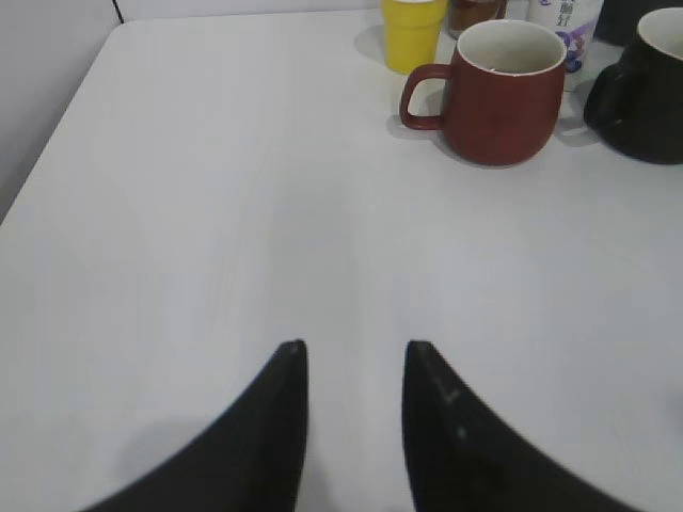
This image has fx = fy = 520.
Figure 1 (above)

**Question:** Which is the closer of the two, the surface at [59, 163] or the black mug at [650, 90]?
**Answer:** The black mug at [650, 90]

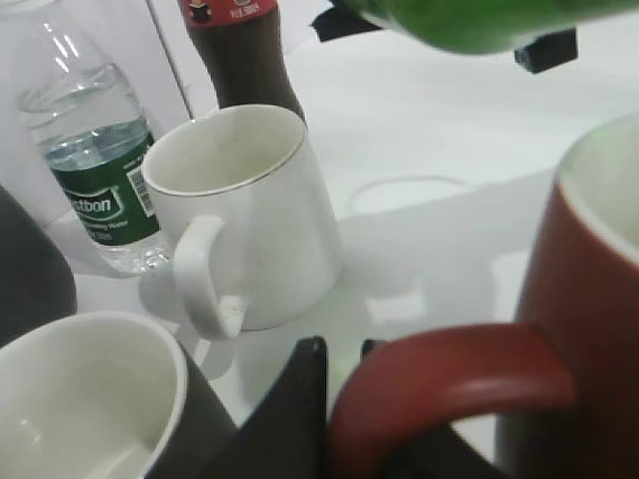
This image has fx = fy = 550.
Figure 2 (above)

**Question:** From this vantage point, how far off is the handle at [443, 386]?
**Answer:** 0.068 meters

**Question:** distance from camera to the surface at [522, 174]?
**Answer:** 0.344 meters

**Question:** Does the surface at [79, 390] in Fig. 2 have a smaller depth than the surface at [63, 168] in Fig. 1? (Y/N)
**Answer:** Y

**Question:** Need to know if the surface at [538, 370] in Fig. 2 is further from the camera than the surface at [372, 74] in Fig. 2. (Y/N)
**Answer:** N

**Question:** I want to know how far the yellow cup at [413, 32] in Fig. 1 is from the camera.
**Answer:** 0.472 meters

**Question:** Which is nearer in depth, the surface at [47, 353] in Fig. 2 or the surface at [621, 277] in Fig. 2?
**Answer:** The surface at [621, 277] in Fig. 2

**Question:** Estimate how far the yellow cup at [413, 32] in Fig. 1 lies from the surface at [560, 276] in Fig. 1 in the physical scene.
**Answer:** 0.259 meters

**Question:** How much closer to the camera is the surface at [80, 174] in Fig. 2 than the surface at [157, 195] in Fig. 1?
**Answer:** 0.111 meters

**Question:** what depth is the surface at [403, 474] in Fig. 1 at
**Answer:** 0.264 meters

